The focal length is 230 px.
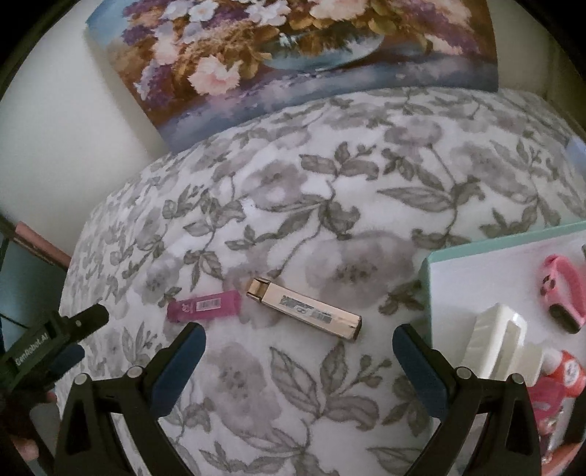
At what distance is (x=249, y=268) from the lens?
0.601 ft

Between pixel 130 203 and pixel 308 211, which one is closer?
pixel 308 211

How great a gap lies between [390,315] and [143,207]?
386mm

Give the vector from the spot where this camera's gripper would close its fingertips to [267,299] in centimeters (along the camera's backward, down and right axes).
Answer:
(-1.7, -0.9, -2.1)

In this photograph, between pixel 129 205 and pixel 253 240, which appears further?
pixel 129 205

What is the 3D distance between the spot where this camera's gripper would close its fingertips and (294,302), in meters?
0.014

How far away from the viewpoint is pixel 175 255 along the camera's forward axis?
222 mm

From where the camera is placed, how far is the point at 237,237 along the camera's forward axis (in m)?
0.202

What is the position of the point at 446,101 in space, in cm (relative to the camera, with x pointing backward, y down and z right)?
(-19.2, -20.5, 19.6)

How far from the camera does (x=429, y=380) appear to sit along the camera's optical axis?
65mm

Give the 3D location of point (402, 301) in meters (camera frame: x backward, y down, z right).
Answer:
(-0.134, 0.028, 0.069)

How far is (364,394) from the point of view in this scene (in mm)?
119

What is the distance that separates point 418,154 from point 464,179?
0.163ft

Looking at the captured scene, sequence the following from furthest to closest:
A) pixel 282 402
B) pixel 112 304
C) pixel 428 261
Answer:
1. pixel 112 304
2. pixel 282 402
3. pixel 428 261

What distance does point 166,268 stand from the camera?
0.727ft

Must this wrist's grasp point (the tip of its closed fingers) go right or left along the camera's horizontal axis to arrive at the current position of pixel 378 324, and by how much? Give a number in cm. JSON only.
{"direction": "right", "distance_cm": 5.1}

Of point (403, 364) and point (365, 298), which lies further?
point (365, 298)

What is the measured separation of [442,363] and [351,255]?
0.102 m

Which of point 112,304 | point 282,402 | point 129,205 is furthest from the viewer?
point 129,205

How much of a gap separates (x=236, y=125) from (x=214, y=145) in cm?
4.9

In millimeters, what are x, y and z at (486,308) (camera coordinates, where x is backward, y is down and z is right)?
(-107, 33, 125)

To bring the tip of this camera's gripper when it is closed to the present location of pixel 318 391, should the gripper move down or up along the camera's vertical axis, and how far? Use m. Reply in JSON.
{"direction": "down", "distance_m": 0.050}

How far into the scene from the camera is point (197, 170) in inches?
11.18

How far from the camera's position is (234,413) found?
0.137 metres

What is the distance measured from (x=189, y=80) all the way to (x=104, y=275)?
13.84 inches

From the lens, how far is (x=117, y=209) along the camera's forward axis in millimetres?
371

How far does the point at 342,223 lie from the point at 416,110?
18.6 cm
